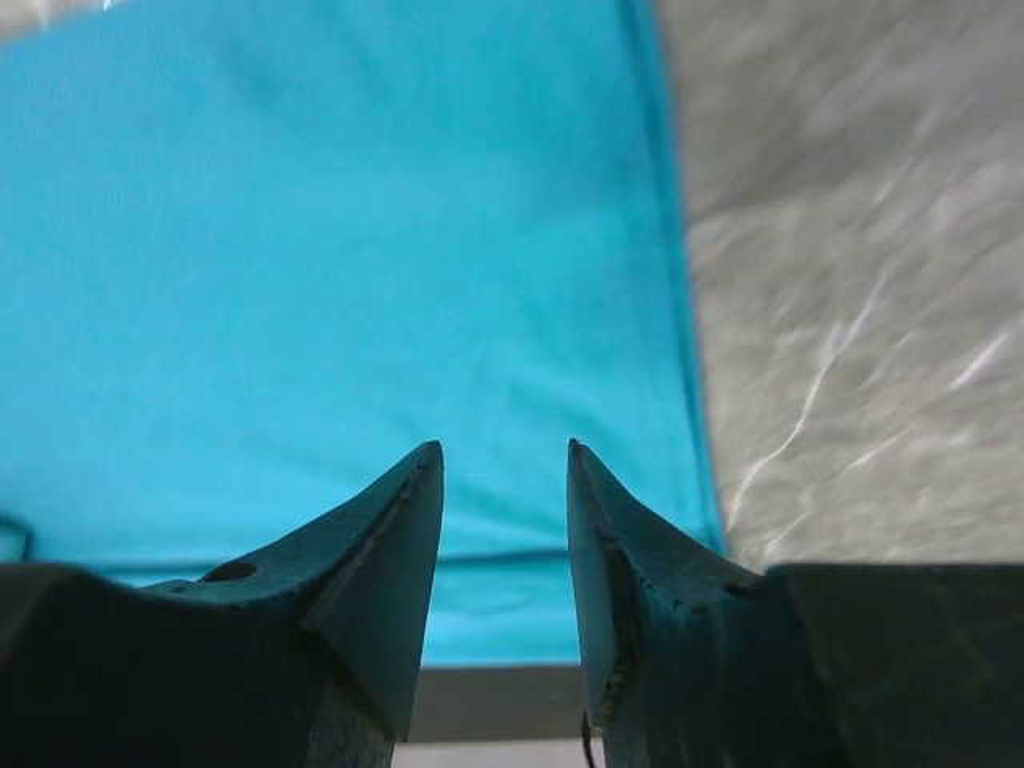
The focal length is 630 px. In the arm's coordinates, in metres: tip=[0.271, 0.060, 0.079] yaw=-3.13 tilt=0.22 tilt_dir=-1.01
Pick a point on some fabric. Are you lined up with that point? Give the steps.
Fabric: pixel (317, 236)
Spot straight below the gripper: (535, 300)
Error right in the image ~ -0.068 m
Error up in the image ~ 0.021 m
Image right, in the arm's axes = (cos(yaw), sin(yaw)) = (cos(-3.13), sin(-3.13)) = (-1.000, -0.012)
Image up, in the arm's axes = (-sin(yaw), cos(yaw)) = (0.012, -1.000)
Move = error right * image right + error up * image up = -0.068 * (-1.000, -0.012) + 0.021 * (0.012, -1.000) = (0.068, -0.020) m
Goal = tip + move = (0.271, 0.060) + (0.068, -0.020) = (0.339, 0.040) m
Length of the move = sqrt(0.068**2 + (-0.020)**2) = 0.071 m
Lined up (within 0.02 m)? 0.071 >= 0.02, so no
